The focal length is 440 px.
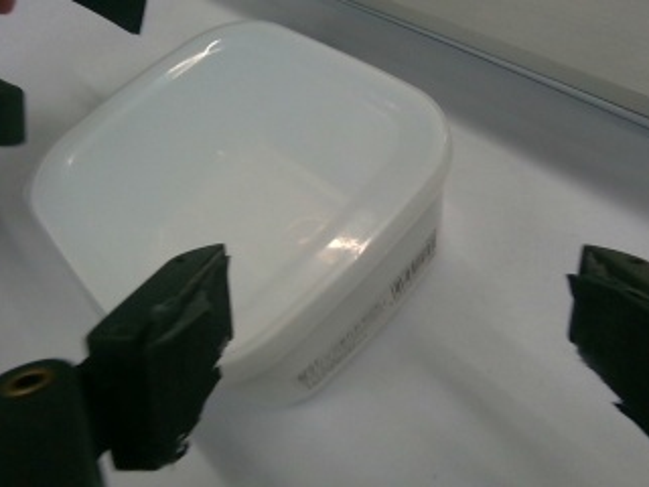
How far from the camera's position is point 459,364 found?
0.15 metres

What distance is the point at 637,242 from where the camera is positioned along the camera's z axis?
0.16 m

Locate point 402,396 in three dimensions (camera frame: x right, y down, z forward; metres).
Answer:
(0.028, 0.054, 0.155)

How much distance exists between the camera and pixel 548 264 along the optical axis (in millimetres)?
165

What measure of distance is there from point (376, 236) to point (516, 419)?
8.3cm

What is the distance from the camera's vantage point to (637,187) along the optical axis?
0.17 metres

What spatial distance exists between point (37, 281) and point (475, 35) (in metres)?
0.25

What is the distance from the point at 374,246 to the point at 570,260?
0.316 feet

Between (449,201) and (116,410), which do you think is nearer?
(116,410)

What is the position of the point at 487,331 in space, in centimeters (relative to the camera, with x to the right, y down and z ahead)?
(6.1, 3.3, 15.8)

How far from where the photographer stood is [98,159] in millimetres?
157

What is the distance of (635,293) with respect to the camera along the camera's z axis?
0.240 feet

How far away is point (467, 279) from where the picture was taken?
0.17m

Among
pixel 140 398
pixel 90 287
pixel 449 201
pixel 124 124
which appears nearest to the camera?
pixel 140 398

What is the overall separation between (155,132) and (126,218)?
34 millimetres

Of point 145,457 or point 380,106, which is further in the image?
point 380,106

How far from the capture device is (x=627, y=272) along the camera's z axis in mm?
76
